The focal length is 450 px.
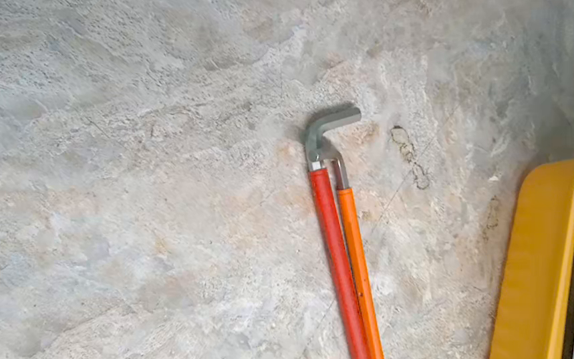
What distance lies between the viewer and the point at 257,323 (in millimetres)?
315

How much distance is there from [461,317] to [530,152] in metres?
0.163

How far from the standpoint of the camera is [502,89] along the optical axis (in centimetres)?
40.7

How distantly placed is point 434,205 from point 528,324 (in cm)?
11.5

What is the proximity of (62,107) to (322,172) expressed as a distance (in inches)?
6.76

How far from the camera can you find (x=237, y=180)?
31.0cm

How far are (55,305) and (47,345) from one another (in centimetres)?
2.0

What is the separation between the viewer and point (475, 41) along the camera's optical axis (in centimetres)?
39.6

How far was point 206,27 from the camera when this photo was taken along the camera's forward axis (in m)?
0.302

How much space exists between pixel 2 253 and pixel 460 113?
1.140ft

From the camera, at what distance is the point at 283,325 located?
322 millimetres

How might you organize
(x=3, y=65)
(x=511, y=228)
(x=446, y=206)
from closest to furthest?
(x=3, y=65) < (x=446, y=206) < (x=511, y=228)

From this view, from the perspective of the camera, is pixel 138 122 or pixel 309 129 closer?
pixel 138 122

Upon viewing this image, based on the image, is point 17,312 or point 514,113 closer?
point 17,312

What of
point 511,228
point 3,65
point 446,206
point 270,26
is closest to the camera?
point 3,65

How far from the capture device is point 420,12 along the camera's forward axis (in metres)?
0.372

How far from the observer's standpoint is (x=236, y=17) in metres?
0.310

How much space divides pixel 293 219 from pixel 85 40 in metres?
0.173

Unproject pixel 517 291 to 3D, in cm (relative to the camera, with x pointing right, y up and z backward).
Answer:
(19.8, -8.9, -38.1)

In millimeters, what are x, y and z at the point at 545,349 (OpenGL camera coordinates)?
(199, -121, -344)

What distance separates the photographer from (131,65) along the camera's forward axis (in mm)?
284

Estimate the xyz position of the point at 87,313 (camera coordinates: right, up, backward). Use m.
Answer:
(-0.116, -0.073, -0.275)

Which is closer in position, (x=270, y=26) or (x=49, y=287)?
(x=49, y=287)
